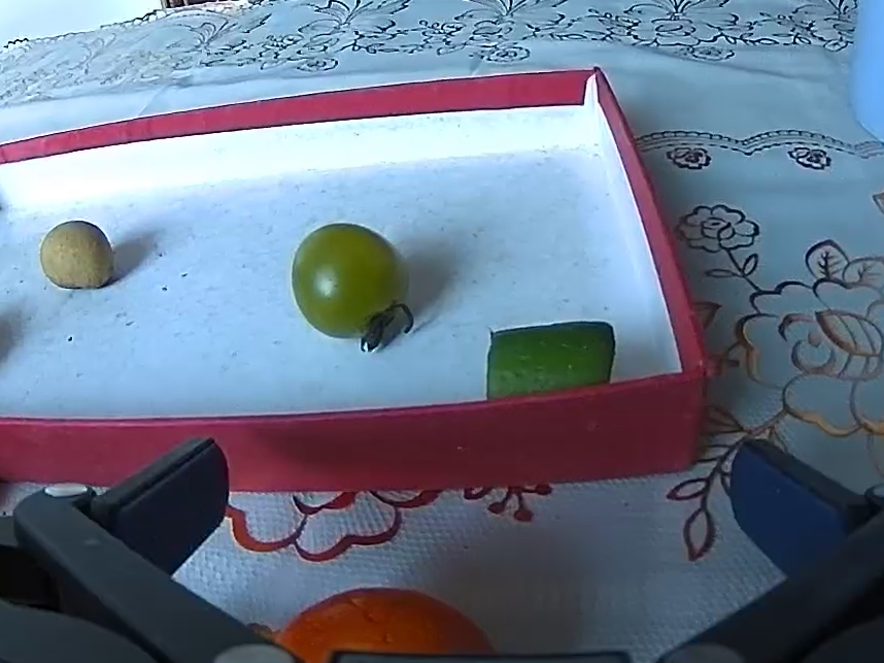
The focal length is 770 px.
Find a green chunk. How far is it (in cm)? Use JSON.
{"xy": [551, 358], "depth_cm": 17.3}
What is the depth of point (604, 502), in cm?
17.5
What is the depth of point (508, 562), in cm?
16.4
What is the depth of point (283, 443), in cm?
16.9
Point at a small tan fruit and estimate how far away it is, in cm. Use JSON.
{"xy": [77, 255], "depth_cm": 26.1}
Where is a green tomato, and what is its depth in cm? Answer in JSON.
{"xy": [348, 280], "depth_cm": 21.6}
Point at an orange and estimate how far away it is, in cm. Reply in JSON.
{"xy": [384, 631], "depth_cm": 12.0}
